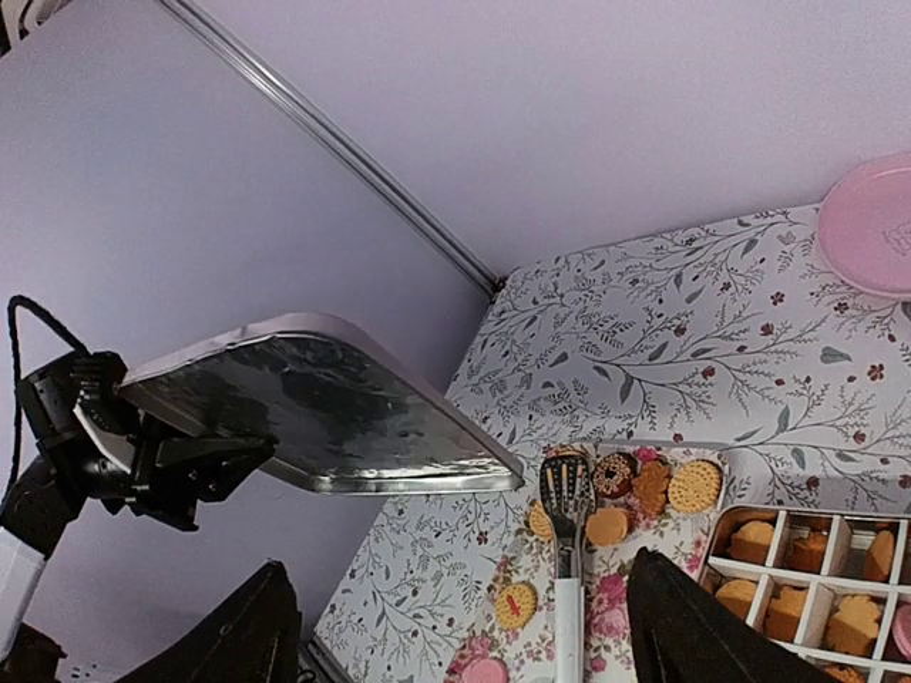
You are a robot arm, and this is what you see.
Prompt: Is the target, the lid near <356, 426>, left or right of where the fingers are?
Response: left

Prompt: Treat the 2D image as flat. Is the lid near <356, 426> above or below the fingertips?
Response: above

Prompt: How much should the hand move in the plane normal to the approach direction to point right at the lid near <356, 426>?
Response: 2.0 inches left, 2.0 inches down

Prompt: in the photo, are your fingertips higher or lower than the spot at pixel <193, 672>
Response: higher

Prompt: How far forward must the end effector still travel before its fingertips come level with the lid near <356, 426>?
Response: ~5.1 inches

